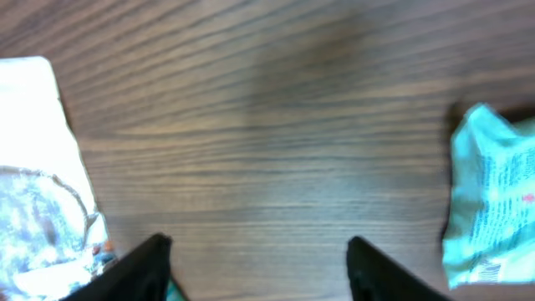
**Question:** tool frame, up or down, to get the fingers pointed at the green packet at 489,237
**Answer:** down

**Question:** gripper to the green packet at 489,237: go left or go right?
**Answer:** right

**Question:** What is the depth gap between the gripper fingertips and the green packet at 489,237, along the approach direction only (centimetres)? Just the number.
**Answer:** 4.3

